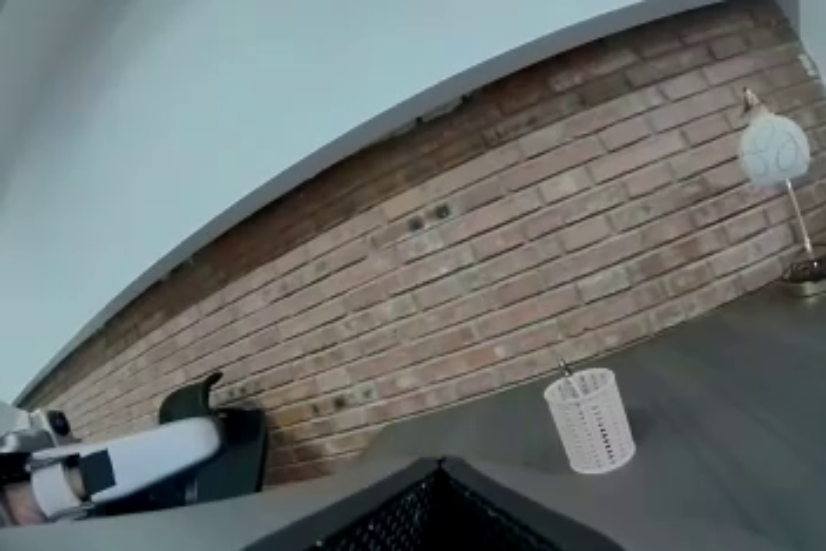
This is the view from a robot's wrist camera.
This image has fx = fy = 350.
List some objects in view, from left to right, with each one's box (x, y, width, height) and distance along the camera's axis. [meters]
- black office chair: [157, 370, 113, 134], 0.759 m
- white mesh basket: [544, 368, 92, 106], 0.365 m

